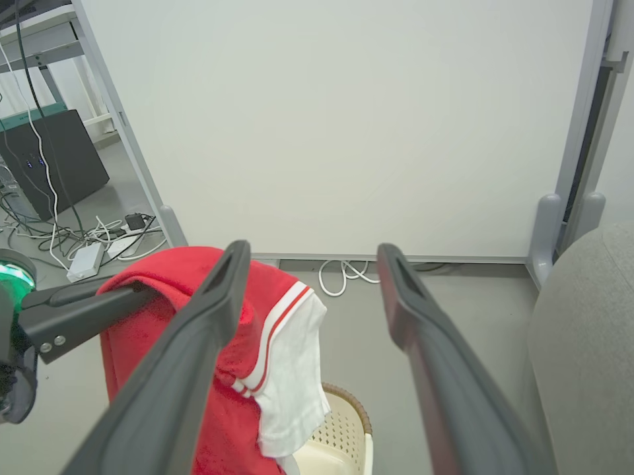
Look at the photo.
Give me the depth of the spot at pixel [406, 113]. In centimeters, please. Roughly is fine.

64 centimeters

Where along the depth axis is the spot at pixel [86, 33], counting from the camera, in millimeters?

690 millimeters

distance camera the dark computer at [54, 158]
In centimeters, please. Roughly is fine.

159 centimeters

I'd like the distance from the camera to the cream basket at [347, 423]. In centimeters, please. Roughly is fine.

47 centimeters

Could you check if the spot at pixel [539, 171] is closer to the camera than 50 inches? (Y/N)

Y

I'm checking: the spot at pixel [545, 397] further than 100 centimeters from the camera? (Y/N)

N

